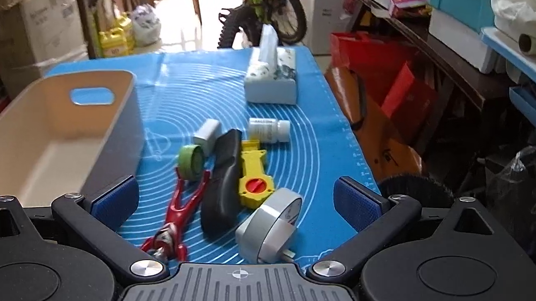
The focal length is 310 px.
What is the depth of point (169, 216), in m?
0.344
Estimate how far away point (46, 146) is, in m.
0.458
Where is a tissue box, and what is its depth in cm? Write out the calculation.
Pixel: (263, 87)
Endpoints: (245, 75), (296, 75)
Apparent size = 296 - 245 = 51 px
Real size: about 8.8 cm
Depth = focal length * real size / apparent size = 310 * 8.8 / 51 = 53.5 cm
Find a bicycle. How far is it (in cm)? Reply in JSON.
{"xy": [272, 3], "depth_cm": 122.0}
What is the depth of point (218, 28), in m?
2.203
